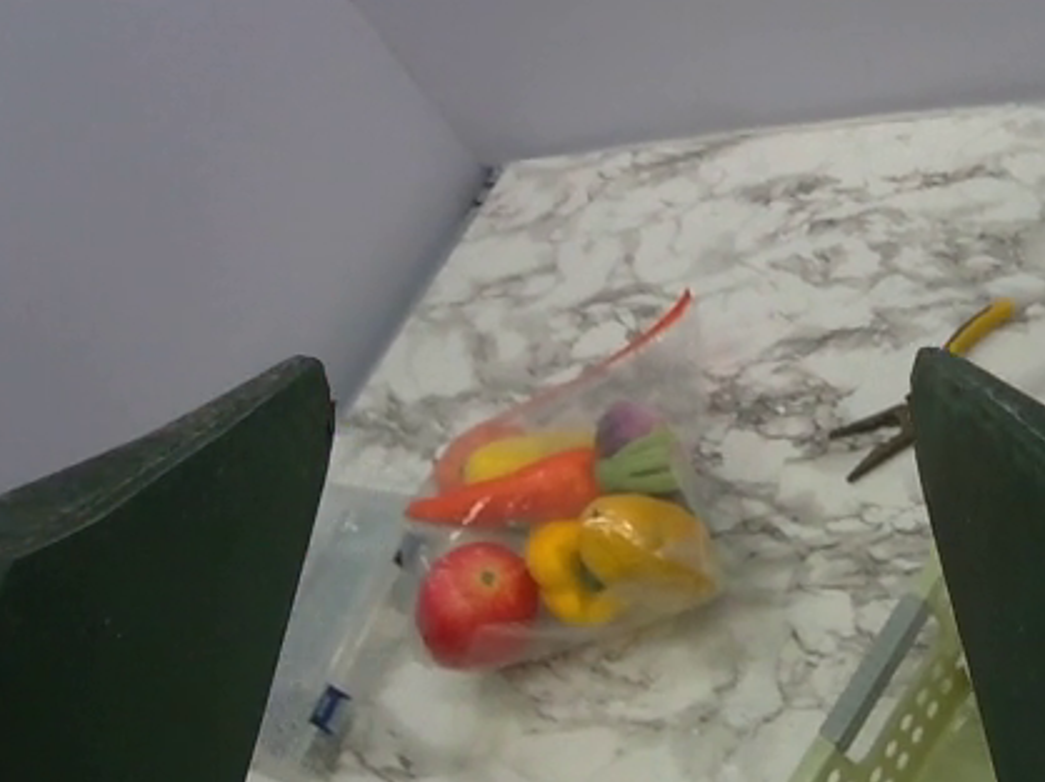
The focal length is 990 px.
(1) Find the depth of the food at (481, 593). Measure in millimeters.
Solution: 605 mm
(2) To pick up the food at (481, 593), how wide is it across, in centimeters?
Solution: 7.6 cm
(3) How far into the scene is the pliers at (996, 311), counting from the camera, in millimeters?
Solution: 662 mm
